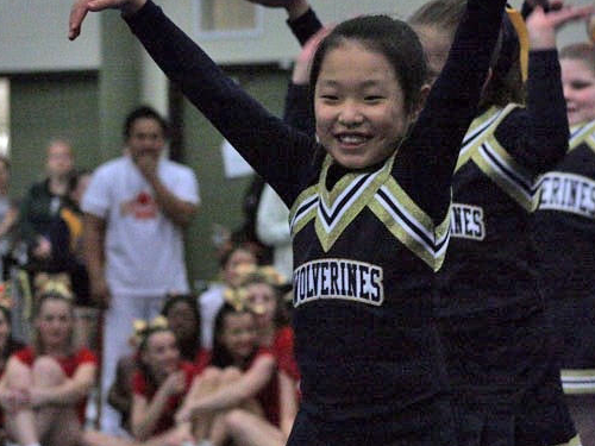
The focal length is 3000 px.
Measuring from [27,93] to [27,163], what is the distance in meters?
0.58

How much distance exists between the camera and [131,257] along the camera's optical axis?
15777mm

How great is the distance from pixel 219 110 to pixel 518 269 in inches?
50.8

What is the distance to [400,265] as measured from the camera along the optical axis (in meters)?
5.08

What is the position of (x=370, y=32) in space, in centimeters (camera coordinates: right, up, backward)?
(13, 33, -518)

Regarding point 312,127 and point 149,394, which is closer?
point 312,127

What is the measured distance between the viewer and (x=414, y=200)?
16.7 ft

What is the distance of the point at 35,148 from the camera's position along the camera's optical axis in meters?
24.7

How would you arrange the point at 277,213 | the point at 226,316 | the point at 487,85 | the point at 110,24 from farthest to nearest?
the point at 110,24, the point at 277,213, the point at 226,316, the point at 487,85

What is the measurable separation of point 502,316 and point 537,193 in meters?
0.43

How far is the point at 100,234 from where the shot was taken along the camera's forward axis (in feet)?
52.5

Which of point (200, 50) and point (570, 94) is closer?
point (200, 50)

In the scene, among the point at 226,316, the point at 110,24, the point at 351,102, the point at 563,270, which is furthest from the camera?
the point at 110,24

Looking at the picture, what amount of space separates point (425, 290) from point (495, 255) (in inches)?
52.0

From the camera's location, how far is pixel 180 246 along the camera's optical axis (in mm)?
16082

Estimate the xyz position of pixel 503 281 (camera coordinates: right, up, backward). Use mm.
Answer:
(445, -126, -6451)

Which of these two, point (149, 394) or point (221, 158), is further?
point (221, 158)

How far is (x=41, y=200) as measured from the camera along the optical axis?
19.5m

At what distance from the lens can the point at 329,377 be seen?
5078 millimetres

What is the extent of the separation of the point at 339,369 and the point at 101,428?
10.8 m

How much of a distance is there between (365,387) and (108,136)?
18.5m

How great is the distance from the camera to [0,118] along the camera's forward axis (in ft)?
84.8

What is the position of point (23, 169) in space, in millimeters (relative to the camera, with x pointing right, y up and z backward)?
(-2259, 441, -24746)
